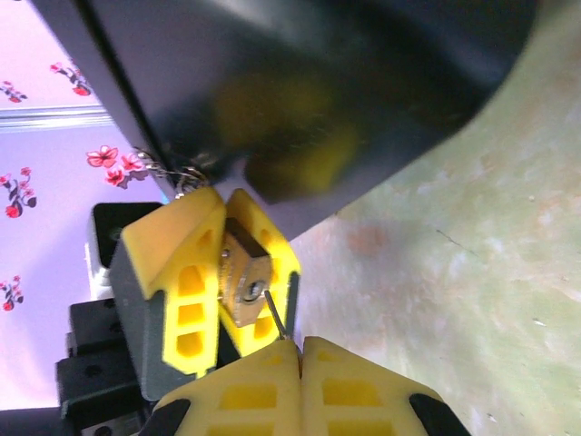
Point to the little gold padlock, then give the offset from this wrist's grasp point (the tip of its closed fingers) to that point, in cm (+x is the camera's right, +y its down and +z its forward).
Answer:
(244, 276), offset (-1.7, -1.8, 1.9)

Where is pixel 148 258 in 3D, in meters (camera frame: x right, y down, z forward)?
(-0.047, 0.013, 0.115)

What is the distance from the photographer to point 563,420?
5.98 inches

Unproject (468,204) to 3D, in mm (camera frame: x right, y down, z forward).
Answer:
(97, -8, 193)

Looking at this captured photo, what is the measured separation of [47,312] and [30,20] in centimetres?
54.3

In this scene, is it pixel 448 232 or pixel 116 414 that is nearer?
pixel 116 414

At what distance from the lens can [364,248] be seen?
1.131ft

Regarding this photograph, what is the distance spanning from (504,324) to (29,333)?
2.766 ft

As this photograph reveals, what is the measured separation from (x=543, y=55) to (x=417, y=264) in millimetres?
150

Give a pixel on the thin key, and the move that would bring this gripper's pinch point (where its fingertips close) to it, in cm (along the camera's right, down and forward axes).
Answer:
[276, 317], offset (-0.8, 0.1, 4.0)

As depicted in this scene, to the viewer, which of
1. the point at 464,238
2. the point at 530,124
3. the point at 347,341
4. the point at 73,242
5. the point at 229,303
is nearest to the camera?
the point at 229,303

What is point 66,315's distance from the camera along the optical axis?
723mm

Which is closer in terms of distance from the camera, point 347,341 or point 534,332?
point 534,332

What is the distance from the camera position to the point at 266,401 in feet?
0.235

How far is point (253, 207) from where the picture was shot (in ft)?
0.419

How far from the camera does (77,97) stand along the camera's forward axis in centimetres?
77.8

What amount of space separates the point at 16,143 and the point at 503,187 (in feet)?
3.185

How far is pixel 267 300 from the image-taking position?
4.97 inches

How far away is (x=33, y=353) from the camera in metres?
0.693
